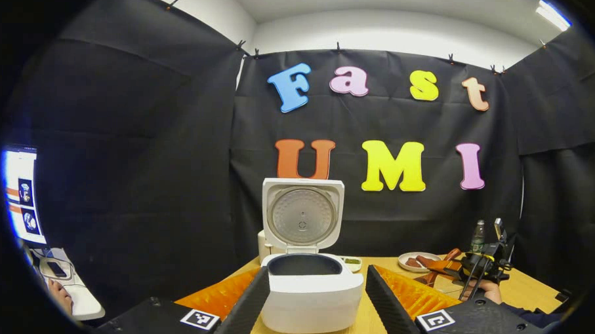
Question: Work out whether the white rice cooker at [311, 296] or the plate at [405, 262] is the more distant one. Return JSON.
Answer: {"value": "plate"}

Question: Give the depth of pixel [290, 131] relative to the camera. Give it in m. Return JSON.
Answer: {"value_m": 1.113}

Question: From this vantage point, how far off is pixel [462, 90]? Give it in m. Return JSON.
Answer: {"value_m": 0.920}

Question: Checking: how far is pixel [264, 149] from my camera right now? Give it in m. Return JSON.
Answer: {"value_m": 1.111}

